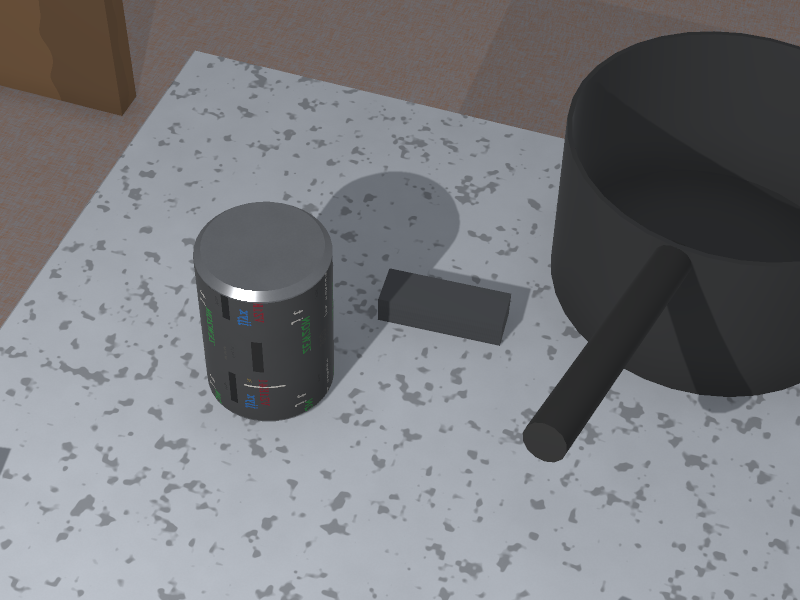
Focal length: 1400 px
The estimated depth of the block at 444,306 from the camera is 33.1 inches.
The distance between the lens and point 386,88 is 95.1 inches.
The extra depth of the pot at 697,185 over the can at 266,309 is 8.3 inches.
